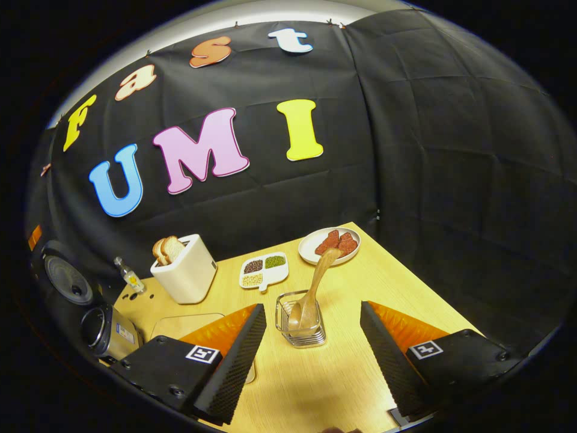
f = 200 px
In this picture, how far from the camera is the wooden spoon? Not visible? Then just say 'N/A'. Answer: 30.8 cm.
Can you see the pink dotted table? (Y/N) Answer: N.
Give me the range from the camera to the white toaster. Not visible? Then just say 'N/A'. Answer: 47.5 cm.
